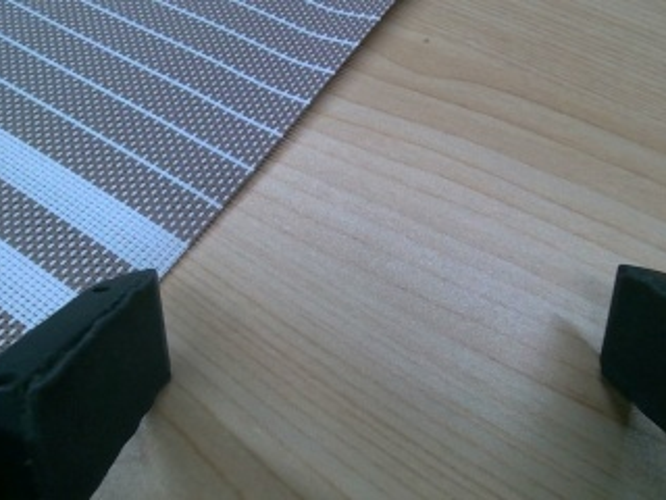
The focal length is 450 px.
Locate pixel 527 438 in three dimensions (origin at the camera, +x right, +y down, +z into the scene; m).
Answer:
(0.036, 0.035, 0.083)

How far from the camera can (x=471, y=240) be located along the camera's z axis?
0.337ft

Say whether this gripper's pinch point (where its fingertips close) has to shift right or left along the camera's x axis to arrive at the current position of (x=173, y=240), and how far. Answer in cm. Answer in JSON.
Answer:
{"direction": "left", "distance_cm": 4.8}

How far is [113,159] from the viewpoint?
115 millimetres

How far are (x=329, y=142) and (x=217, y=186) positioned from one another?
0.031 m

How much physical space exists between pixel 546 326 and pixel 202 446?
7.2 centimetres

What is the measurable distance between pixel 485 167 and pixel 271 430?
0.078m

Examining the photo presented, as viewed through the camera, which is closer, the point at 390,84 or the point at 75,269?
the point at 75,269

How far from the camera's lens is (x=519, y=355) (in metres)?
0.090

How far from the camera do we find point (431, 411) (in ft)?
0.280

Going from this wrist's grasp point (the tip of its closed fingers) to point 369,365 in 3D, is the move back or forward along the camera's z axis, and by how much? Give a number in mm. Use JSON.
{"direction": "back", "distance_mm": 22}

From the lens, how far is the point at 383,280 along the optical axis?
99mm

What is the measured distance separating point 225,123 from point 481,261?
0.244ft

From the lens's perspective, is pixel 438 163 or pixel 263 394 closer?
pixel 263 394

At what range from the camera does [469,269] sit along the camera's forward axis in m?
0.099

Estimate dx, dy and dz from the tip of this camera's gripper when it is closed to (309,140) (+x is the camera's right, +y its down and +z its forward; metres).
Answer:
(-0.018, -0.035, 0.006)

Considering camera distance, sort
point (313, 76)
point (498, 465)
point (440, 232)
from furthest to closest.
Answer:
point (313, 76) → point (440, 232) → point (498, 465)

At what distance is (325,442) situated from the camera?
0.084 meters

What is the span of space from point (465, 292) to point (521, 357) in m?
0.017

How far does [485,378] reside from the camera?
88 mm

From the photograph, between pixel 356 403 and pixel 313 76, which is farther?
pixel 313 76

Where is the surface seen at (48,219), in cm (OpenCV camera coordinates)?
(-6.5, -0.7, 10.5)

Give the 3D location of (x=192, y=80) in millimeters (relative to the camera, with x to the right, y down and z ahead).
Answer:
(-40, -49, 130)

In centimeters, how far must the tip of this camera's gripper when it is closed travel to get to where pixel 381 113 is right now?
4.4

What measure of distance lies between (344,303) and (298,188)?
0.032m

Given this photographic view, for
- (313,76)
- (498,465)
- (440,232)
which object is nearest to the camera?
(498,465)

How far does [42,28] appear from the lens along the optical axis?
14.3 centimetres
